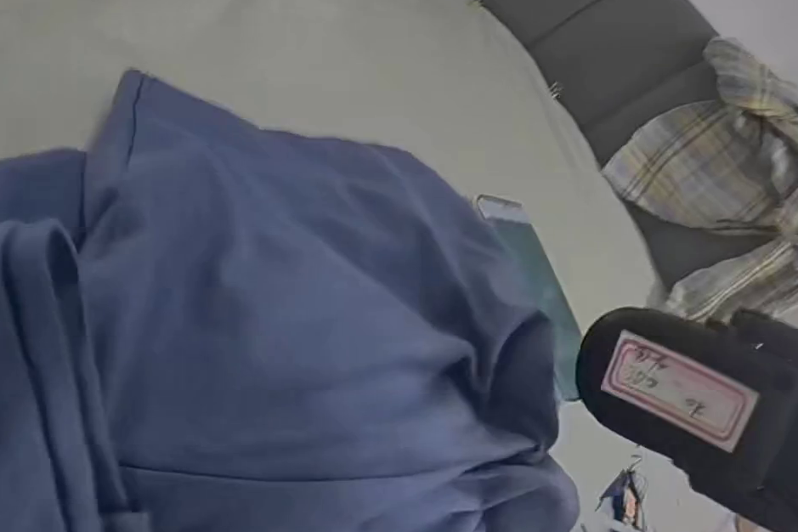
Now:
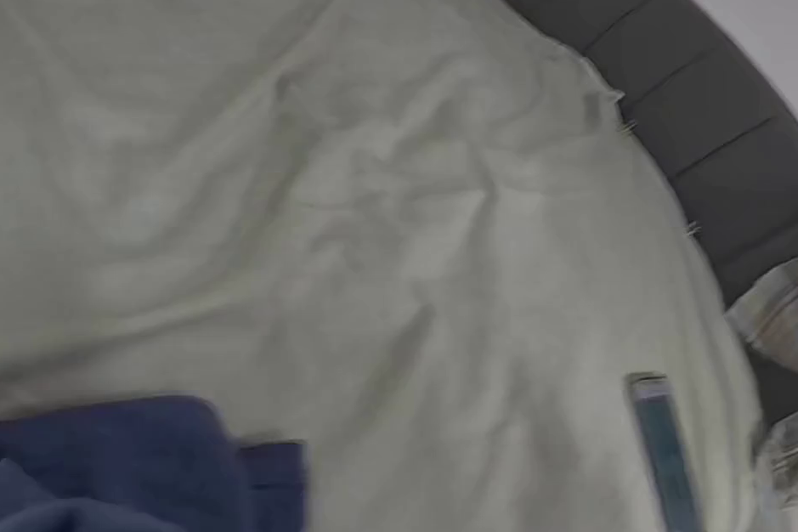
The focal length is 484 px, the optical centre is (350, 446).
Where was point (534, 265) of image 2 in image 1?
[315, 53]
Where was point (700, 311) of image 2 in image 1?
[567, 161]
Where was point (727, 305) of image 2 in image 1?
[601, 163]
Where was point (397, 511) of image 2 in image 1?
hidden
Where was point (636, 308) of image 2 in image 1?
[477, 130]
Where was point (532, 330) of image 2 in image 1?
[303, 103]
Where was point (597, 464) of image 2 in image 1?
hidden
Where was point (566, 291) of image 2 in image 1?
[365, 85]
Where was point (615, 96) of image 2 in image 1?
out of view
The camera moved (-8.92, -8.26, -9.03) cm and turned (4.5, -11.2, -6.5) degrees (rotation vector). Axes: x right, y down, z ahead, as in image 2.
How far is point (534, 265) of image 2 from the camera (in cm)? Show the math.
In image 1: (315, 53)
Lens distortion: too large to triangulate
Estimated depth ≈ 34.0 cm
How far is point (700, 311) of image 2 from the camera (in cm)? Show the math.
In image 1: (567, 161)
Lens distortion: too large to triangulate
Estimated depth ≈ 51.9 cm
